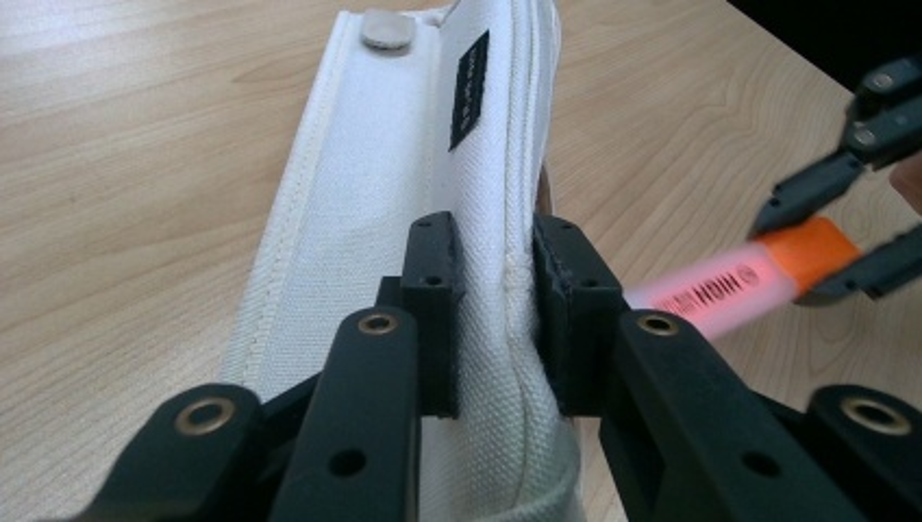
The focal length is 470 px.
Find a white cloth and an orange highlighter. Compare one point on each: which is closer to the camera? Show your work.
White cloth: at (375, 172), depth ≈ 19.8 cm
Orange highlighter: at (727, 288), depth ≈ 15.6 cm
Depths: 15.6 < 19.8
Closer to the camera: orange highlighter
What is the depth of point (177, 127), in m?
0.19
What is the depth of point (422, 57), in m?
0.24
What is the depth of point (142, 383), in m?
0.14
